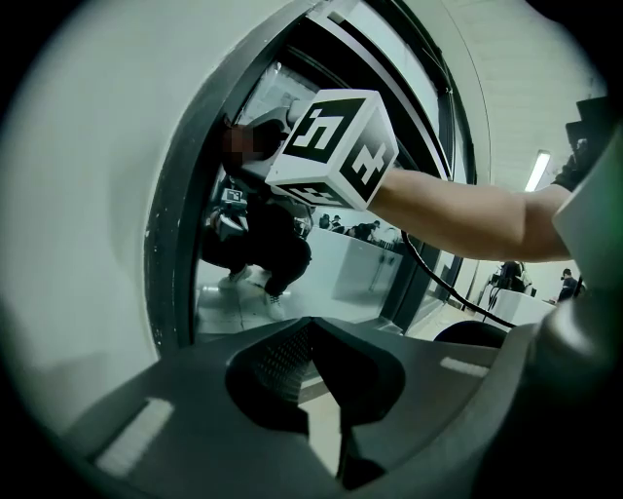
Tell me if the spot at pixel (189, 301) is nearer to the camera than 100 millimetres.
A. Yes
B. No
B
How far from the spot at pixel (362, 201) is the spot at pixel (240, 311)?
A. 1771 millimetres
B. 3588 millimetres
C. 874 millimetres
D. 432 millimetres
C
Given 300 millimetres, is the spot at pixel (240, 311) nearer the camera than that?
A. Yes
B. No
B
